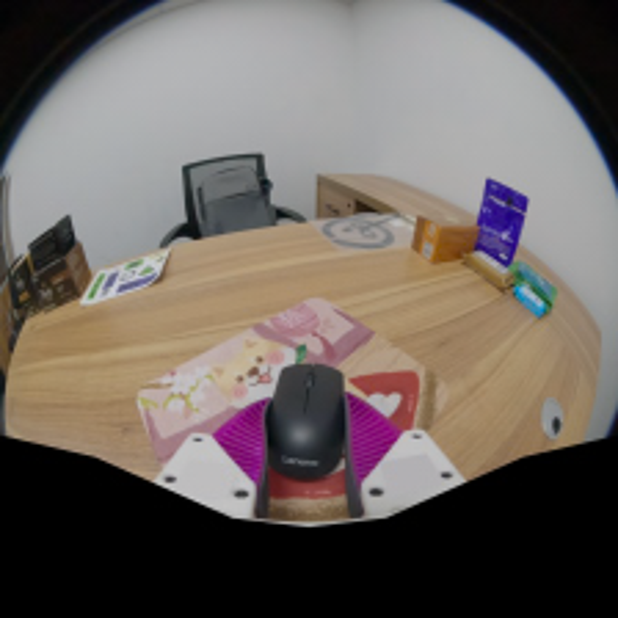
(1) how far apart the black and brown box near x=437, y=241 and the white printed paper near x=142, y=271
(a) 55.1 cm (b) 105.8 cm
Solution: (a) 55.1 cm
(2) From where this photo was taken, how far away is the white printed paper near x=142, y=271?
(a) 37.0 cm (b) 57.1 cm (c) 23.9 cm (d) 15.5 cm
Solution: (a) 37.0 cm
